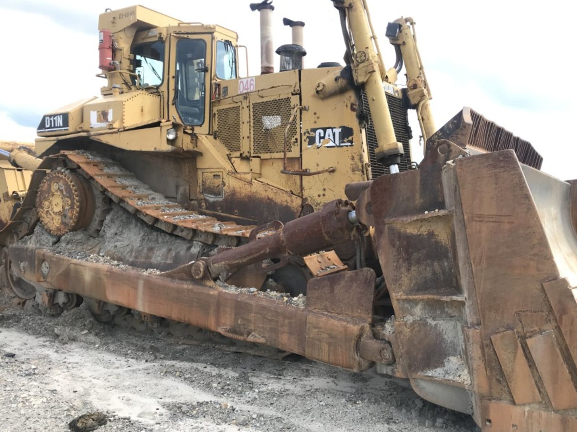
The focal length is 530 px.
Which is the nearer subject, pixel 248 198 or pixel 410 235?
pixel 410 235

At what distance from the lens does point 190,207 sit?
621 cm

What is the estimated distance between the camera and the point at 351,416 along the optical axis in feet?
11.7

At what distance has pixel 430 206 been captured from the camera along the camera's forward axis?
10.4ft

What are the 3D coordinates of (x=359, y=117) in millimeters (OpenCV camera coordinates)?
(702, -979, 5235)

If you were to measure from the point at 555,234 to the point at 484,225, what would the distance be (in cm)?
122

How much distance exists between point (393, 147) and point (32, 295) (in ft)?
16.3

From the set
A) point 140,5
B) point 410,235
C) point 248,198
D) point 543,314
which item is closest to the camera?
point 543,314

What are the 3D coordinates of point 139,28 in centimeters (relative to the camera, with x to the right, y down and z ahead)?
(-195, -246, 697)

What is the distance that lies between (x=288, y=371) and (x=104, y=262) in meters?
2.40

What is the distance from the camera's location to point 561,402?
8.55 ft

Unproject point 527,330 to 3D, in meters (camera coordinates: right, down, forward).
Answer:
(1.24, 0.60, 2.71)

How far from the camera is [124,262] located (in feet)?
18.6

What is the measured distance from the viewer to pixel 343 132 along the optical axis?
5.27 meters

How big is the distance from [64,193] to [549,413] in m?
5.45

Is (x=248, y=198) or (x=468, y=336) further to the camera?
(x=248, y=198)

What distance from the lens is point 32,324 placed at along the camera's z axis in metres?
6.23

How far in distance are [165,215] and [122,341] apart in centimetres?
140

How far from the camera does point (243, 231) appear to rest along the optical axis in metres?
4.84

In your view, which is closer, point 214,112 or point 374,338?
point 374,338

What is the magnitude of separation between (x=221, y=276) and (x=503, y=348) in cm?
244

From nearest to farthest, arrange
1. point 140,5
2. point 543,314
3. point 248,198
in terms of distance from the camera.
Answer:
point 543,314, point 248,198, point 140,5

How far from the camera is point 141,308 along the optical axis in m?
5.01
